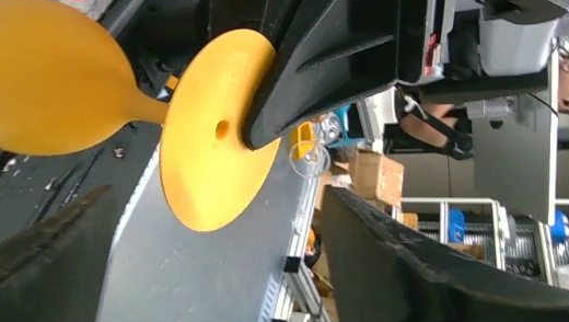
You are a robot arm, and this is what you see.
Taking depth into account, the spot at pixel (369, 227) and the spot at pixel (546, 54) are 0.417m apart.
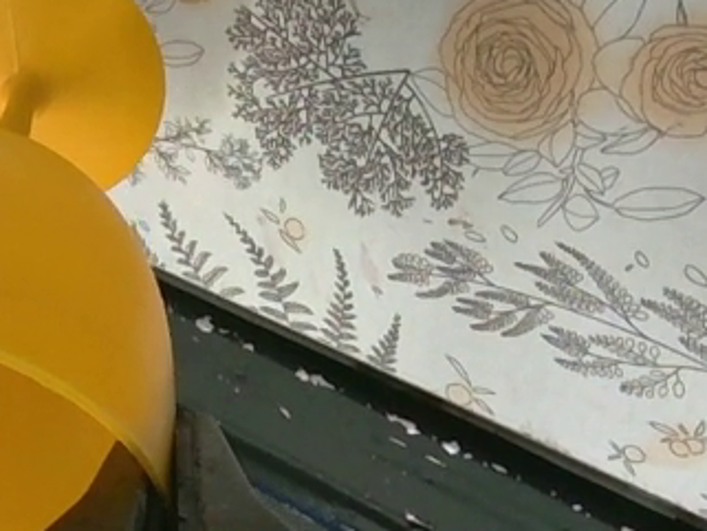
Taking depth into account, the spot at pixel (683, 166) and the spot at pixel (7, 236) are 0.174m apart.
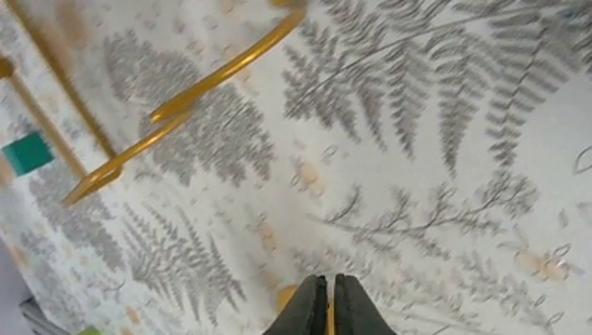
Taking depth into account, the spot at pixel (201, 249) and the spot at pixel (20, 108) are 0.205m apart.
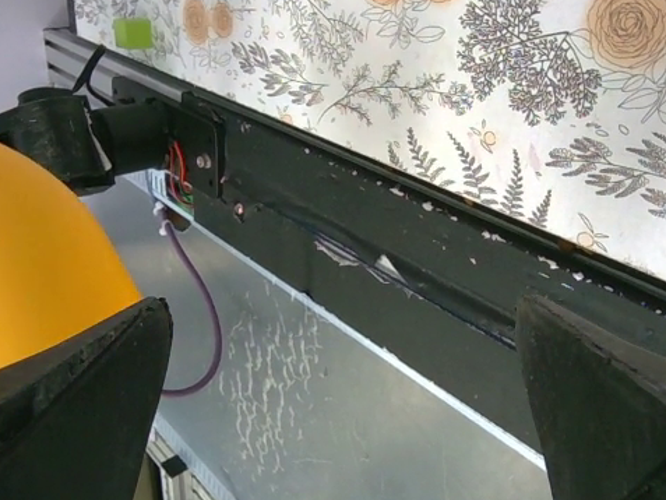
Taking depth into account, the spot at pixel (360, 6) and the spot at pixel (152, 31) are 0.272m apart.
